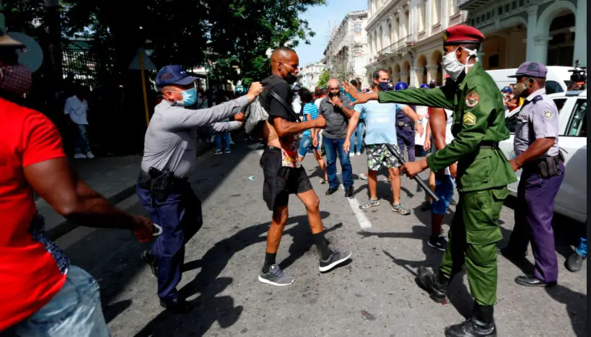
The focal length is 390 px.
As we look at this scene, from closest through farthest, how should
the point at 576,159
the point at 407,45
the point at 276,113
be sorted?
the point at 276,113 → the point at 576,159 → the point at 407,45

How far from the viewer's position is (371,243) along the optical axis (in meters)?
4.49

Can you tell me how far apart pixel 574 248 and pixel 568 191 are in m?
0.65

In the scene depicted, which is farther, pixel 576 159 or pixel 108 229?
pixel 108 229

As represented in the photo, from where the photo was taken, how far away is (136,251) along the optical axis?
15.0 ft

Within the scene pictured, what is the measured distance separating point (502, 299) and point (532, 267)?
0.83 metres

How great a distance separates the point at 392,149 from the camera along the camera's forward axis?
3.12 meters

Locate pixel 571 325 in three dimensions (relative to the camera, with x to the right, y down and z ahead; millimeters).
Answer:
(1995, 1133, 2852)

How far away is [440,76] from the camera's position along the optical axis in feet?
97.6

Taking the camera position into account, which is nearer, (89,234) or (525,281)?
(525,281)

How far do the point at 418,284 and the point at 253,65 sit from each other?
21713mm

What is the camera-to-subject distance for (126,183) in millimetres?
7816

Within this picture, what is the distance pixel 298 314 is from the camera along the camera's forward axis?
10.2ft

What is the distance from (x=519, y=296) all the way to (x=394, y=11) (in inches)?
1508

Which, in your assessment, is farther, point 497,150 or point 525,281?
point 525,281

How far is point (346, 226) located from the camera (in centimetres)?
510

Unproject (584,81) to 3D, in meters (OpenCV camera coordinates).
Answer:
(5.25, -1.57, 7.16)

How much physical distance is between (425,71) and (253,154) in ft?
83.3

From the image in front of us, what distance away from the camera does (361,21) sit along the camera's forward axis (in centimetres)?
6112

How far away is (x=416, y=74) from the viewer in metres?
32.9

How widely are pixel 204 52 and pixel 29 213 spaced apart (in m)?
16.8

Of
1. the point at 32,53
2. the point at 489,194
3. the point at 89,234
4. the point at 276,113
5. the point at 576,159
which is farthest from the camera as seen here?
the point at 32,53

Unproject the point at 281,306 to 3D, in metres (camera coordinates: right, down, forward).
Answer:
(-0.12, 1.13, 3.24)
